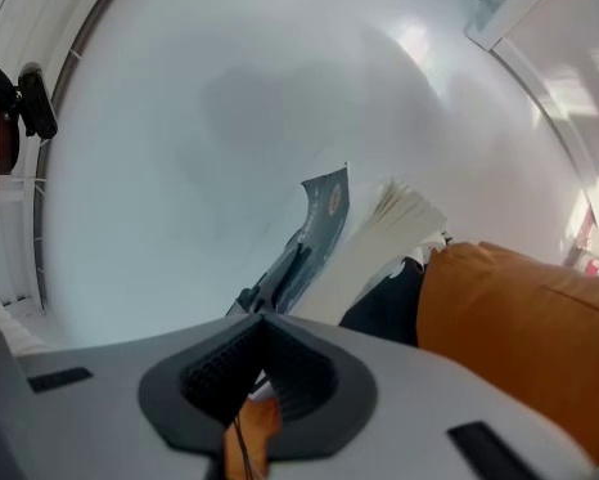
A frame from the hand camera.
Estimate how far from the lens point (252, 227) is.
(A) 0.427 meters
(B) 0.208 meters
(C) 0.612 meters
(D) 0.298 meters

A

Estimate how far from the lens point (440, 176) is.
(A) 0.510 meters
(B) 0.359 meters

B

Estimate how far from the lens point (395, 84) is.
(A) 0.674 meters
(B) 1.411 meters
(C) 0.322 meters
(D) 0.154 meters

C

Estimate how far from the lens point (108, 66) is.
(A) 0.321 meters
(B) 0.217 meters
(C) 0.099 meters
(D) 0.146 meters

A

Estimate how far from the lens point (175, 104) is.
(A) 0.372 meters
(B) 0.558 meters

A

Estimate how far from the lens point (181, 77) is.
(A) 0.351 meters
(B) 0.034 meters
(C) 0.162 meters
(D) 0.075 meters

A

